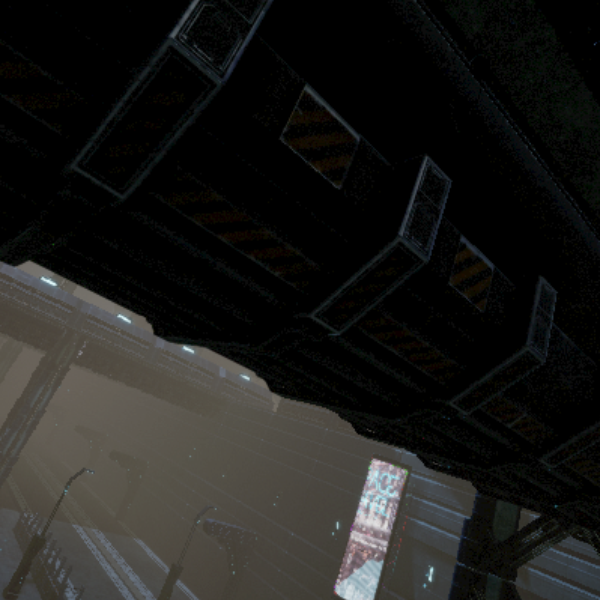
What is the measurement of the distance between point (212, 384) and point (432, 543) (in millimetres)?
21935

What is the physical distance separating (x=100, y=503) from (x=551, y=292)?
52.2 m

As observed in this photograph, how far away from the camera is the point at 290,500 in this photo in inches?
1216

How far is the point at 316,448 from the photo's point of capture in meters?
30.9

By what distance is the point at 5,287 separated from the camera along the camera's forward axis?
3125cm

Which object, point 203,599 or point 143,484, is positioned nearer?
point 203,599

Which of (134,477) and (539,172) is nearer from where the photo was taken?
(539,172)

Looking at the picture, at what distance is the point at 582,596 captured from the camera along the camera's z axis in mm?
17890

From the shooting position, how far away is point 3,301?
103 feet

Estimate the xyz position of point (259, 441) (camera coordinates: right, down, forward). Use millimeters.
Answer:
(-2803, 9764, 35434)

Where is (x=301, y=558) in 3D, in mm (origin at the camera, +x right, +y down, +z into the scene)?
(148, 14070, 28293)

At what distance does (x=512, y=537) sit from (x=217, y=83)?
819cm

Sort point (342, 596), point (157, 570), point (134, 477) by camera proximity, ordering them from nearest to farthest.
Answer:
point (342, 596) < point (157, 570) < point (134, 477)

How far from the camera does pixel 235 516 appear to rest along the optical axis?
3402 centimetres

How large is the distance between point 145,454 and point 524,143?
49.3 meters

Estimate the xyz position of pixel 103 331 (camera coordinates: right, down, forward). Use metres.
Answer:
(-13.81, 2.02, 34.84)

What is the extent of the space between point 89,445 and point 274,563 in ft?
106

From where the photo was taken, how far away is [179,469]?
41.4m

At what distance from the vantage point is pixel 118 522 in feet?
142

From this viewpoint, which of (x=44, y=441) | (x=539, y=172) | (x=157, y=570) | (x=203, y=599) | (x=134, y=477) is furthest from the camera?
(x=44, y=441)

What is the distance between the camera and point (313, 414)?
33.1m

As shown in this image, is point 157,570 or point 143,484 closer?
point 157,570

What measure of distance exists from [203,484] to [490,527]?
1302 inches
